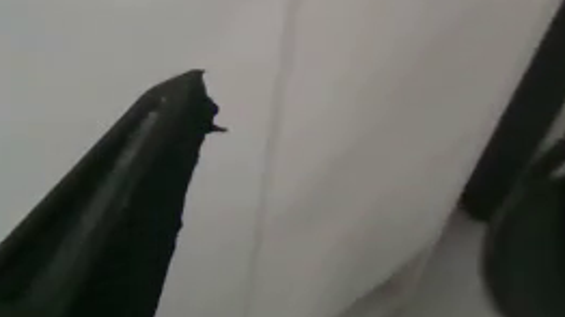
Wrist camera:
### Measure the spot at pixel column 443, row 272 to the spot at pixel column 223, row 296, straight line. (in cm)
about 43.0cm

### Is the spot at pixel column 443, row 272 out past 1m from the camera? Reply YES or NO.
NO

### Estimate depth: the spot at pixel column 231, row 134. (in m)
about 0.323m

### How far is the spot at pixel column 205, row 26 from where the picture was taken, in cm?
about 27.5cm

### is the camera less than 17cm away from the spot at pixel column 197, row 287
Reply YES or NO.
NO

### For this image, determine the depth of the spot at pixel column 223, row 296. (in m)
about 0.417m

